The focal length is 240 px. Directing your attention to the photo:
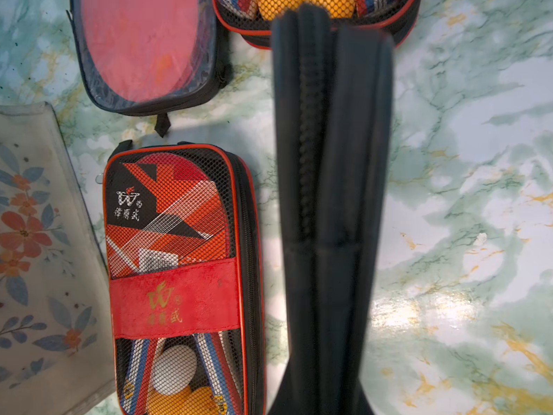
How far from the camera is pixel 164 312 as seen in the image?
0.235 meters

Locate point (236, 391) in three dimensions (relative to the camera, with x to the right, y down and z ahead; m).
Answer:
(-0.035, 0.161, 0.232)

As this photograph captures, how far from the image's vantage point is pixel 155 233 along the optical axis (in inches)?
9.44

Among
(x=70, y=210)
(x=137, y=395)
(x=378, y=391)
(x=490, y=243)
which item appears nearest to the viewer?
(x=490, y=243)

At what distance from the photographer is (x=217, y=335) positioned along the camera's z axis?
9.21 inches

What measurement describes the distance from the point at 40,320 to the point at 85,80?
8.98 inches

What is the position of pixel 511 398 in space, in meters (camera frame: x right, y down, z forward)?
(0.180, 0.138, 0.157)

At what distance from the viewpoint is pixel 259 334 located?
0.215 metres

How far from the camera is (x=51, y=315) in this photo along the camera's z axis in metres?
0.272

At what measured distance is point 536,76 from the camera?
0.139m

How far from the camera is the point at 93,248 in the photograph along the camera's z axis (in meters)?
0.322

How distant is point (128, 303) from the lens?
25.8cm

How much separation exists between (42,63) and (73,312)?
290 millimetres

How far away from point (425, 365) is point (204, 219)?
21.7 cm

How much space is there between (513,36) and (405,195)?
130 mm

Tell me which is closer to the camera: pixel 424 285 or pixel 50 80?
pixel 424 285

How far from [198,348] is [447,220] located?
25.0 cm

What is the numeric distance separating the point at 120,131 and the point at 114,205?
0.089 m

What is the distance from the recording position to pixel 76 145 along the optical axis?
0.330 meters

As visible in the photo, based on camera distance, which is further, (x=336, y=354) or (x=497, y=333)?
(x=497, y=333)

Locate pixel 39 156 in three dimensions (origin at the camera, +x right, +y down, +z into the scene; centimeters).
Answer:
(-27.0, -5.6, 31.8)

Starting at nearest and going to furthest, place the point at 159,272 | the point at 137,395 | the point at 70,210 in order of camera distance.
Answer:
the point at 159,272
the point at 137,395
the point at 70,210

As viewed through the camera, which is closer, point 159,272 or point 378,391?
point 378,391
